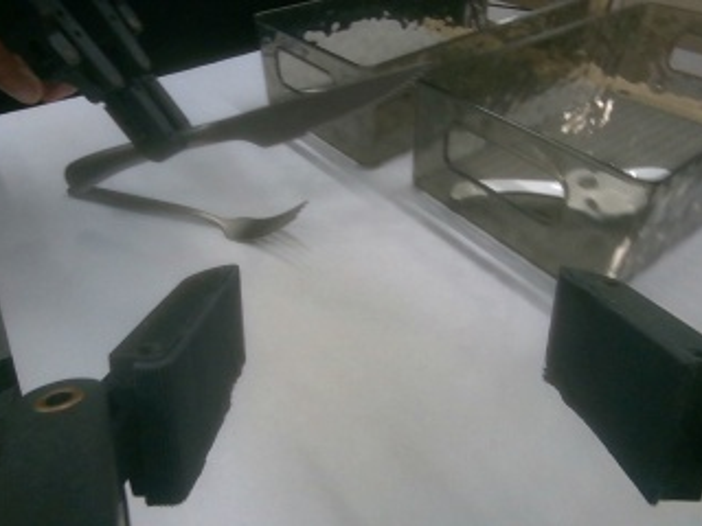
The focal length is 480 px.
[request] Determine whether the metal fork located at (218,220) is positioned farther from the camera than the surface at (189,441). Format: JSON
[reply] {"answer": true}
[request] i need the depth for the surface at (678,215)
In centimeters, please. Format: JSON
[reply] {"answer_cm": 24.7}
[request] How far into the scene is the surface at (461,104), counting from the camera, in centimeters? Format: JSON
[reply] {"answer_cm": 26.3}
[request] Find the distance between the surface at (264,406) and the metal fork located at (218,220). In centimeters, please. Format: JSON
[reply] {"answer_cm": 14.3}
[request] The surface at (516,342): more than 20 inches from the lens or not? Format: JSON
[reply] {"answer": false}
